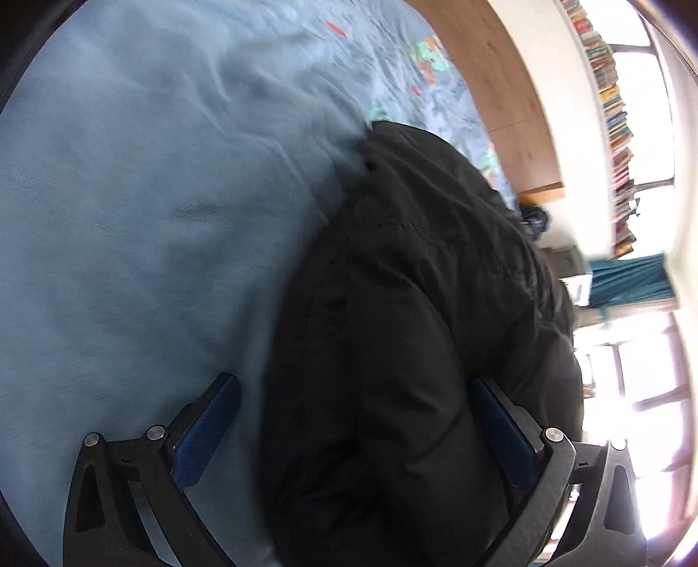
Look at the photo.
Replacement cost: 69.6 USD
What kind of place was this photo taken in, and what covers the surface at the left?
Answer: It is an indoor room with large windows, and the surface at the left is covered in blue fabric.
So how far away from us is the black padded jacket at x=415, y=305 in this picture?
Answer: The black padded jacket at x=415, y=305 sits about 91 mm away.
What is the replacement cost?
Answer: The replacement cost is 69.6 USD.
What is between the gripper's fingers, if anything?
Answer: A black, puffy piece of fabric, like a jacket
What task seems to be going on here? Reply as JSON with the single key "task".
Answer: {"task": "handling or folding a dark garment on a bed"}
